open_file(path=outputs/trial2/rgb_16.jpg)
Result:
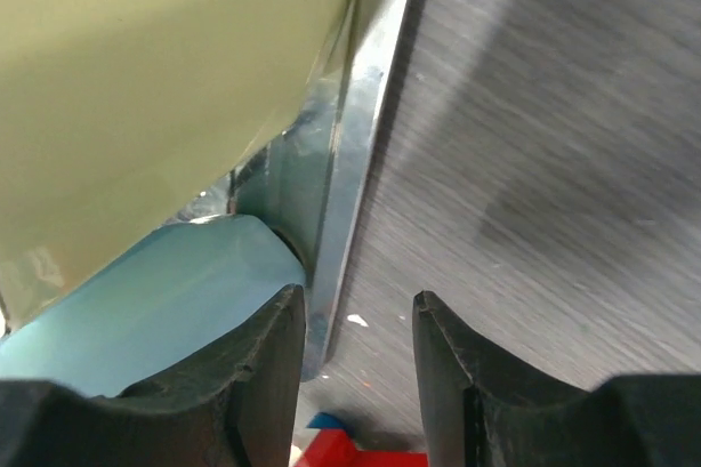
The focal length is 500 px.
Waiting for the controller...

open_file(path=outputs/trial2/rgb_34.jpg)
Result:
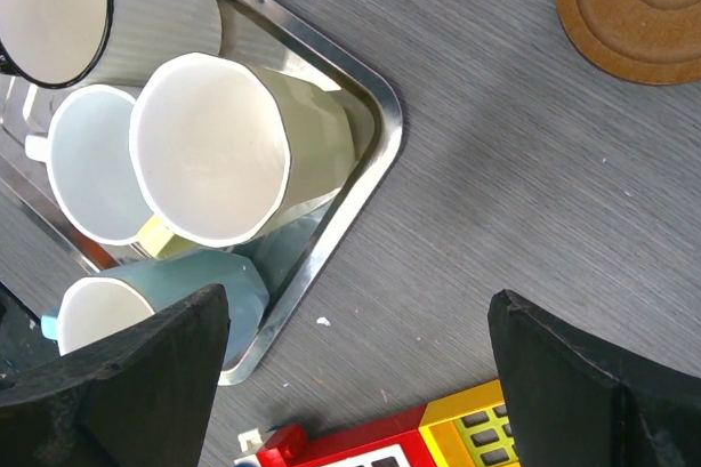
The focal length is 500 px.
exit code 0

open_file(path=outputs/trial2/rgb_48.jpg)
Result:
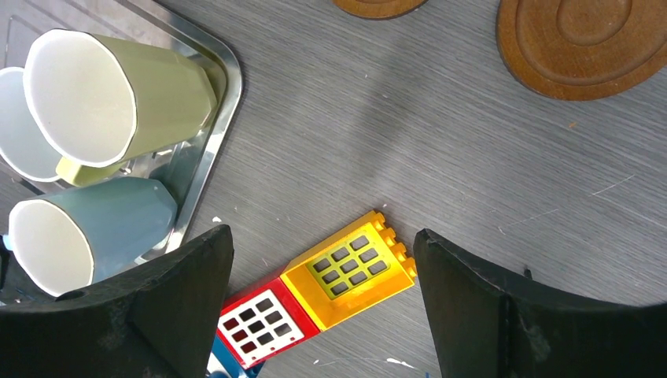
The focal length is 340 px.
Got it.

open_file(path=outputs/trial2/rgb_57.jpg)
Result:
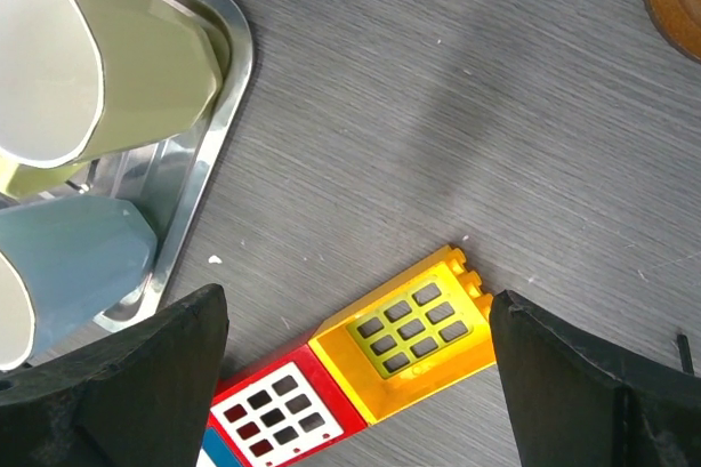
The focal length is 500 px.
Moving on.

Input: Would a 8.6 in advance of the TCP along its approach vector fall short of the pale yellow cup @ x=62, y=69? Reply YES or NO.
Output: NO.
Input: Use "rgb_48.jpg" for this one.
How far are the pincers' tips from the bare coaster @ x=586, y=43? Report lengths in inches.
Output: About 8.6 in.
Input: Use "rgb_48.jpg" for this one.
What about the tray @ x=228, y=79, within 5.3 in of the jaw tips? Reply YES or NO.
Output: NO.
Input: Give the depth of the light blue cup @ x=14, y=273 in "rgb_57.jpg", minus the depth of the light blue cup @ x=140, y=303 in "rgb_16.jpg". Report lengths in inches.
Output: 2.4 in.
